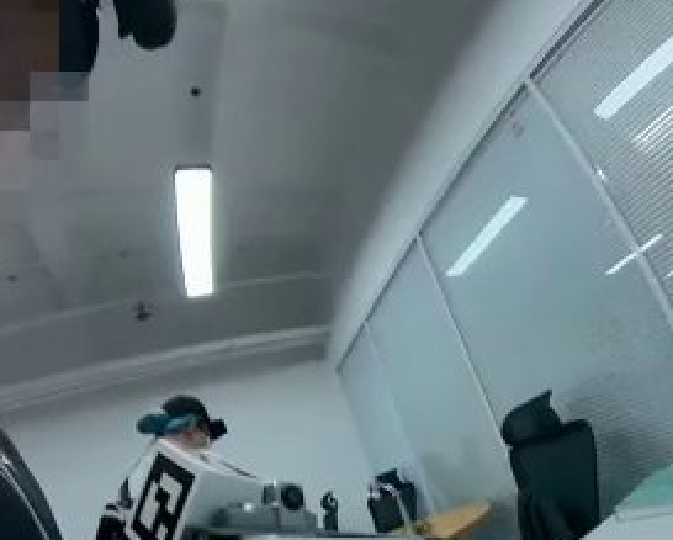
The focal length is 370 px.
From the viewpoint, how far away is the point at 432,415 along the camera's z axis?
226.5cm

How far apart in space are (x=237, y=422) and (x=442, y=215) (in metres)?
2.88

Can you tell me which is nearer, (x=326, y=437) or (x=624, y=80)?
(x=624, y=80)

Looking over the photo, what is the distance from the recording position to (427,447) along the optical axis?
2.35m

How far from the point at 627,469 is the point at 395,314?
1885 mm

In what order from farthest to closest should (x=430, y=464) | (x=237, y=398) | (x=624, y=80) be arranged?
(x=237, y=398) > (x=430, y=464) > (x=624, y=80)

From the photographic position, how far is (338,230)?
141.17 inches

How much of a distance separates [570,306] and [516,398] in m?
0.56

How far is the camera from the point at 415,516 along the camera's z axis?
2.45 m

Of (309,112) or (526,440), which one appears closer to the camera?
(526,440)

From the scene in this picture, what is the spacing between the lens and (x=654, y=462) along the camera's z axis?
829 millimetres

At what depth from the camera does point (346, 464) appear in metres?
3.48

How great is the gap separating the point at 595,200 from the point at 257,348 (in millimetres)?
3467

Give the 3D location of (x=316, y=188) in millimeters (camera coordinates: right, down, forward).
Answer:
(-175, -674, 3397)

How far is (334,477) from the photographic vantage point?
133.99 inches

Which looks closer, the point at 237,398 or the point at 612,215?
the point at 612,215

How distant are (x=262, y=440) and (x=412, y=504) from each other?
170.8cm

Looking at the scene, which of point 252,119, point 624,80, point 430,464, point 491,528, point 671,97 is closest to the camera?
point 671,97

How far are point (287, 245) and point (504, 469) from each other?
2.86m

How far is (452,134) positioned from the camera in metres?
1.99

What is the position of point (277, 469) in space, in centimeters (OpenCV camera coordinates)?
(-68.5, 183.3, 344.6)

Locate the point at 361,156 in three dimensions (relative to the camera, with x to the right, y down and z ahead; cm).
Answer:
(15.9, -88.2, 310.0)

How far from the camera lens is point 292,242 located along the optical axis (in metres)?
3.82
